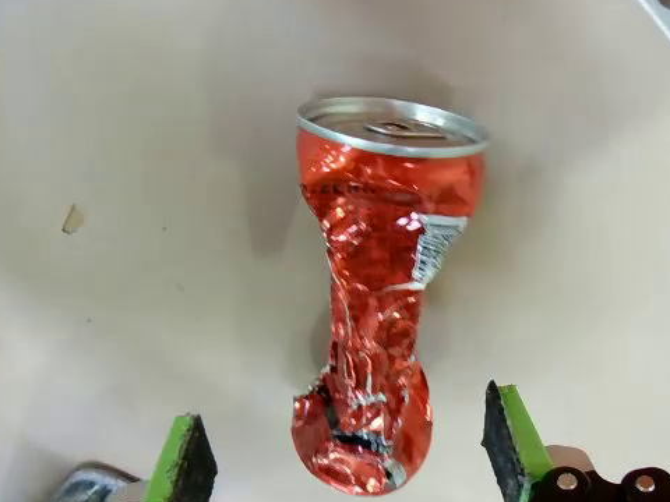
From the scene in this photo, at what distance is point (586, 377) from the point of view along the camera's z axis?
0.202 metres

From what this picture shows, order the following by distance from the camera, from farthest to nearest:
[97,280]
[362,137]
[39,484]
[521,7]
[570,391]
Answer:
[39,484] > [570,391] > [97,280] > [521,7] > [362,137]

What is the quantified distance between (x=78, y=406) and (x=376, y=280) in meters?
0.163

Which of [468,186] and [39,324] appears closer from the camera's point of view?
[468,186]

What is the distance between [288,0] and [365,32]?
0.085ft

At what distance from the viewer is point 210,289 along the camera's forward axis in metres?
0.183

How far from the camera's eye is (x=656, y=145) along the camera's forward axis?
0.531ft

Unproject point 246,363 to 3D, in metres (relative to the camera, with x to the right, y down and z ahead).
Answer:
(-0.035, 0.045, 0.196)

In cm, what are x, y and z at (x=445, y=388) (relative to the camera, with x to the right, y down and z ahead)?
(4.7, 5.7, 20.3)

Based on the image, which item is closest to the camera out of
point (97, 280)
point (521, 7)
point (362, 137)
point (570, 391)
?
point (362, 137)

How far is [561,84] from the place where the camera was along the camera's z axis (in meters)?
0.154

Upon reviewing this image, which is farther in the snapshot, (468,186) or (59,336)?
(59,336)

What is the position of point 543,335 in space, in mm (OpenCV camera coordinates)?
(86, 34, 193)

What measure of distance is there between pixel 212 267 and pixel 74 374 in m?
0.089

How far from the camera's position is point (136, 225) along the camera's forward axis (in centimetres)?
17.2

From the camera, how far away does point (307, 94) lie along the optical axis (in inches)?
6.14

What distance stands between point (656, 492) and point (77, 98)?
19.9 centimetres

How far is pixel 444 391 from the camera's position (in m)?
0.203

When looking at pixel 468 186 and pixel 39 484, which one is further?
pixel 39 484

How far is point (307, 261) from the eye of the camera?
0.587ft

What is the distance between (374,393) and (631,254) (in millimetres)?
120

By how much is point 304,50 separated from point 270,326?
10.1 cm

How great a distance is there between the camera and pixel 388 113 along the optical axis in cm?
15.1
